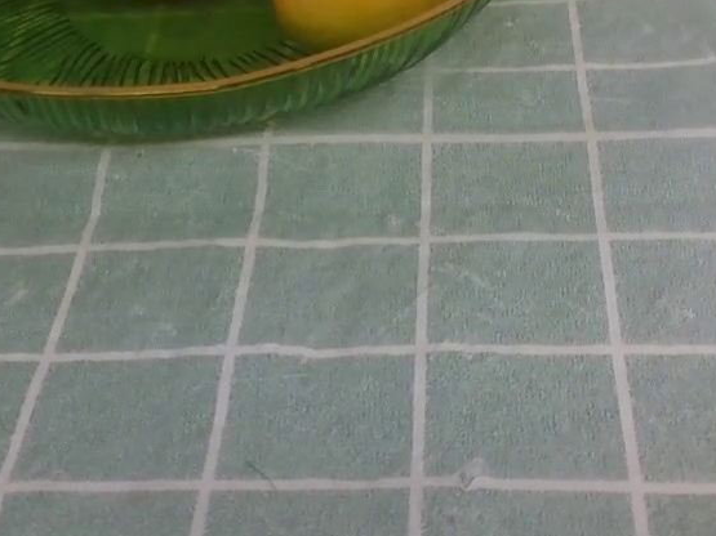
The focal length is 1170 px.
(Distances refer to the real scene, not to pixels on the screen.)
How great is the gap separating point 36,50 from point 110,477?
0.598 ft

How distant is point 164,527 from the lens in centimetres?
26.1

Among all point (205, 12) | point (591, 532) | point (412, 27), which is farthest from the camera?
point (205, 12)

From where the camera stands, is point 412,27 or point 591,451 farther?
point 412,27

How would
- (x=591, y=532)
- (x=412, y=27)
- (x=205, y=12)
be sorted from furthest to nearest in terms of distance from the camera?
(x=205, y=12) → (x=412, y=27) → (x=591, y=532)

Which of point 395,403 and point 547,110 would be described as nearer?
point 395,403

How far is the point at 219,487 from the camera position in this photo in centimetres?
26.7

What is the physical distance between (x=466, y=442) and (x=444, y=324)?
0.037m

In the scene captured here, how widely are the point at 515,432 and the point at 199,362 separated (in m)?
0.081

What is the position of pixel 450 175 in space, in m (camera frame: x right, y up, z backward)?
(0.027, 0.027, -0.336)

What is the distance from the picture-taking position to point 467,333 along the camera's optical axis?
293mm

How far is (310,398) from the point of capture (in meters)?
0.282

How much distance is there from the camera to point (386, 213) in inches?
12.89

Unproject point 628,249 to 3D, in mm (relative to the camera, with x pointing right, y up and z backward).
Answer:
(72, 5, -309)

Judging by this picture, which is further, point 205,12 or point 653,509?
point 205,12

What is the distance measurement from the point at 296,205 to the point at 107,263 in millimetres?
55

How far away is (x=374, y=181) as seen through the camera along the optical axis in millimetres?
337

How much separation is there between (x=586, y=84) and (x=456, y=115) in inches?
1.67

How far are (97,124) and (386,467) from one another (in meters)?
0.135

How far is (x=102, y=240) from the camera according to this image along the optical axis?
33.0 centimetres

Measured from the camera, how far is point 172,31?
0.401 m

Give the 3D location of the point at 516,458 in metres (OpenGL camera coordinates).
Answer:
(0.036, -0.043, -0.265)

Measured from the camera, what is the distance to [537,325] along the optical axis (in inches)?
11.51
